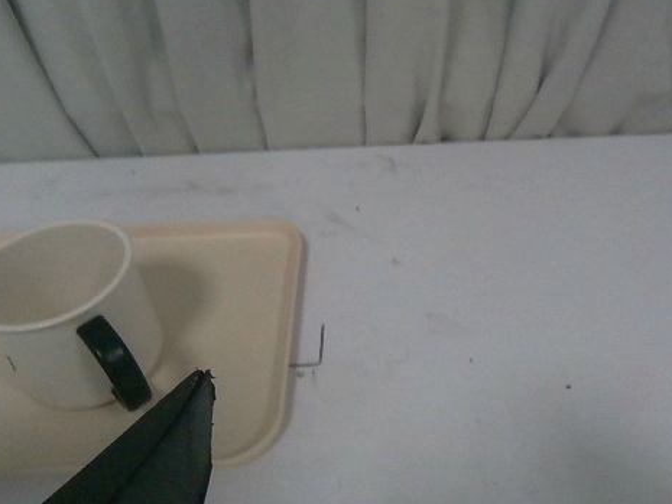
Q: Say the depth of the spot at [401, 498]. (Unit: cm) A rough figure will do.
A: Roughly 32 centimeters from the viewpoint.
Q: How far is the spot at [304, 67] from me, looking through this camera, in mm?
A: The spot at [304, 67] sits about 514 millimeters away.
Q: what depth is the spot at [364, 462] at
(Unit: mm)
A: Maybe 338 millimeters.
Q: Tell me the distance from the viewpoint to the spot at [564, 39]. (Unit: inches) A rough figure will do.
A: 19 inches from the camera.
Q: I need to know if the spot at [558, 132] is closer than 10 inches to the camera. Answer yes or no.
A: No.
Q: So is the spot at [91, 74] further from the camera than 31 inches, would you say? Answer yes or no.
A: No.
